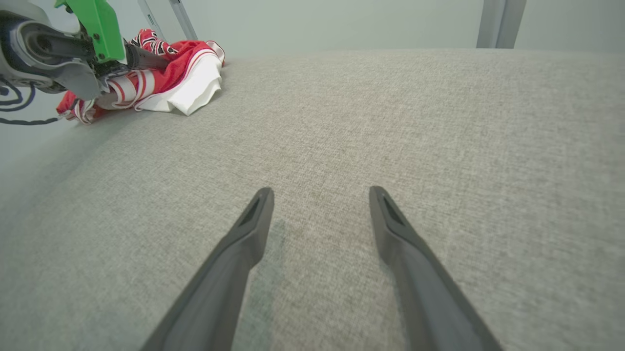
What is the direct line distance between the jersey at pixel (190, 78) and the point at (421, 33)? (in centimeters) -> Between the jersey at pixel (190, 78) and the point at (421, 33), the distance is 51.7 centimeters.
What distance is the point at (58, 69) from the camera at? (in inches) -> The camera sees the point at (58, 69) at a depth of 8.5 inches.
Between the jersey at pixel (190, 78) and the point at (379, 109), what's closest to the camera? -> Looking at the jersey at pixel (190, 78) and the point at (379, 109), what sits nearer the lens is the point at (379, 109).
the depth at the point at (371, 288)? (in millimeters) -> The z-distance from the camera to the point at (371, 288) is 87 millimeters.
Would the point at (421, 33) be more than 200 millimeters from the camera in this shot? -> Yes.
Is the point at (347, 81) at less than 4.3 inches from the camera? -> No.
